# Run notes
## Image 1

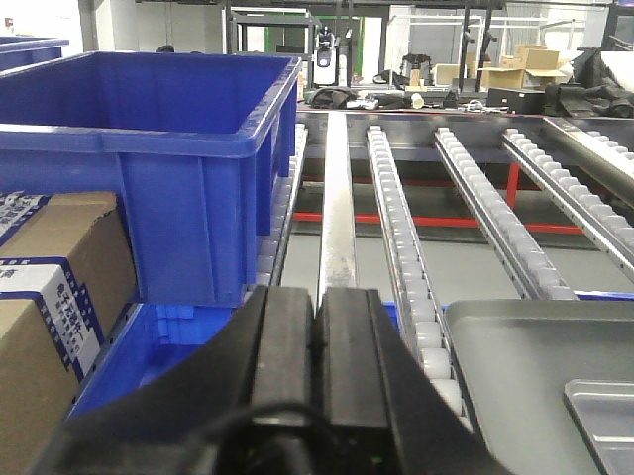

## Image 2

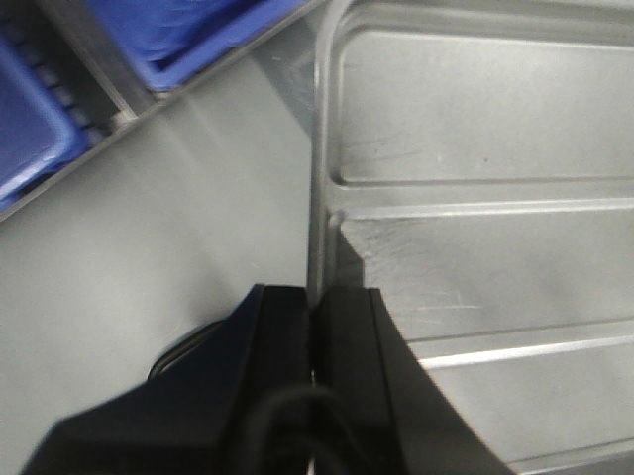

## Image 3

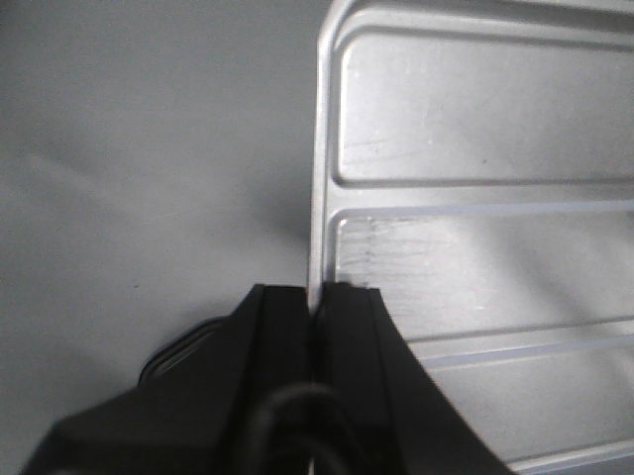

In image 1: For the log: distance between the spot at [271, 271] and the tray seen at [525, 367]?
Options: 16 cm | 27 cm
27 cm
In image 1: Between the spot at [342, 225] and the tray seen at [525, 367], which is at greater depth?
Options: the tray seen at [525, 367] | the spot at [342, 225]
the spot at [342, 225]
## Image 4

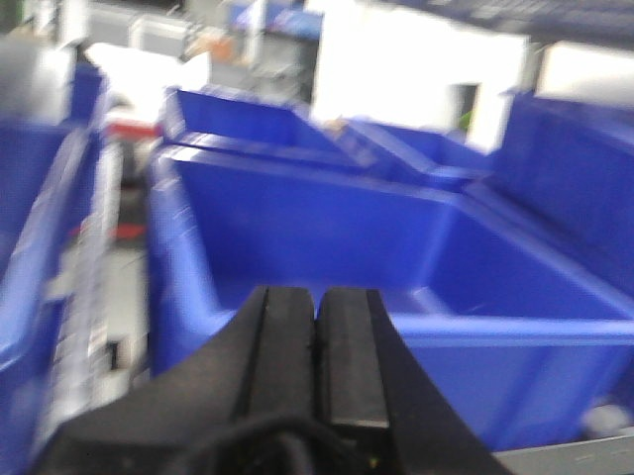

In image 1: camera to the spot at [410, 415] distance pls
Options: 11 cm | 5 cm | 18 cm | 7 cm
7 cm
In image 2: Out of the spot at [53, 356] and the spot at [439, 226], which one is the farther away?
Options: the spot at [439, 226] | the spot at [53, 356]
the spot at [53, 356]
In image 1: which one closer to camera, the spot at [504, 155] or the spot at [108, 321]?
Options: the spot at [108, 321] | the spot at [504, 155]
the spot at [108, 321]
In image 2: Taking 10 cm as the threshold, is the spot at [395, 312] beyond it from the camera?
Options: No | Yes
Yes
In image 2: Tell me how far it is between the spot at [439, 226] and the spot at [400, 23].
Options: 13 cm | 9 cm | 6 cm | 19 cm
6 cm
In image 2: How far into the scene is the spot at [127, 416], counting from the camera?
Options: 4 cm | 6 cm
6 cm
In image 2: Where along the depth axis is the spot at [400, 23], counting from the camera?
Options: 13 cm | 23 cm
13 cm
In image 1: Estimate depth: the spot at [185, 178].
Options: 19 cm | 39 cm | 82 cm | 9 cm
39 cm
